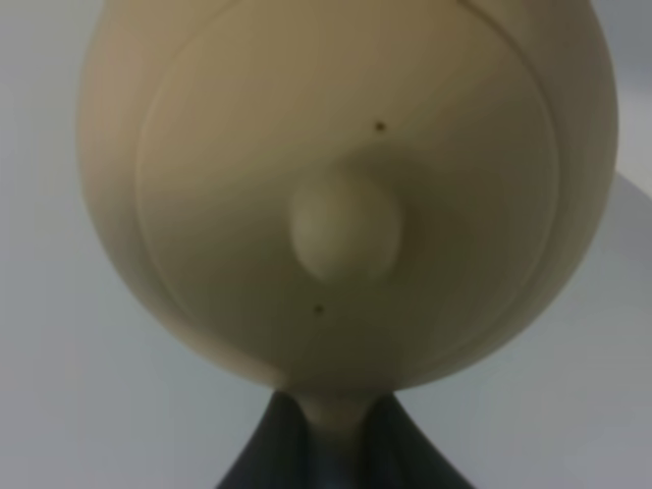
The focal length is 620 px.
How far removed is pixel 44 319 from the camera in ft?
0.71

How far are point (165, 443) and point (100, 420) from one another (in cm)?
2.5

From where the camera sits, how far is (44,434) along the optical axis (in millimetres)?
226

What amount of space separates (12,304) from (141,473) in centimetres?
7.6

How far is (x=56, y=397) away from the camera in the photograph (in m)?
0.22

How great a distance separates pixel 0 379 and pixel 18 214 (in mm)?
61

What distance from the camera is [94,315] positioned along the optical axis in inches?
8.54

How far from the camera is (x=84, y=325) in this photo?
0.22 m

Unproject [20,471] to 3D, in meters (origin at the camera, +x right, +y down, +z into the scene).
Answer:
(-0.114, 0.082, 0.229)

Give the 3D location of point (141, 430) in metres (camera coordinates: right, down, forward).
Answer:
(-0.069, 0.066, 0.226)

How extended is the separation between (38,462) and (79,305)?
6.4 centimetres

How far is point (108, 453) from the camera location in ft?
0.74

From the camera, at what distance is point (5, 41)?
194 mm

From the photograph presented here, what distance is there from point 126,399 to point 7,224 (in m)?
0.07

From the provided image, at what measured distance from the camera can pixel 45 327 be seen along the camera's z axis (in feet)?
0.71

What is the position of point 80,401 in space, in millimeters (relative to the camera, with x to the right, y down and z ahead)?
(-89, 55, 223)

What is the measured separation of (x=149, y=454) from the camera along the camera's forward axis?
22.7 centimetres

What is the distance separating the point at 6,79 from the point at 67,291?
0.07 metres
